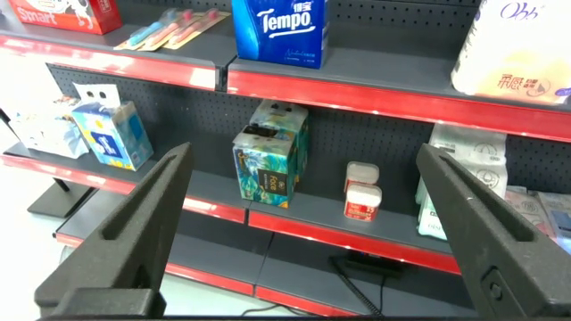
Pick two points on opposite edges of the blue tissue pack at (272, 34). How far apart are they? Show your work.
Real size ~ 15.7 cm
Edge pixels: (235, 34), (327, 34)
Size in the image = 327 - 235 = 92 px
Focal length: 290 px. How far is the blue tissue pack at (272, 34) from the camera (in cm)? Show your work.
Distance = focal length * real size / size in the image = 290 * 15.7 / 92 = 49.5 cm
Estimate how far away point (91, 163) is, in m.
0.858
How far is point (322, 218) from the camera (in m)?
0.739
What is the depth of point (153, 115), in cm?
99.7
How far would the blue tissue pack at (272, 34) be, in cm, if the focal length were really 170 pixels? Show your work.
Distance = focal length * real size / size in the image = 170 * 15.7 / 92 = 29.0 cm
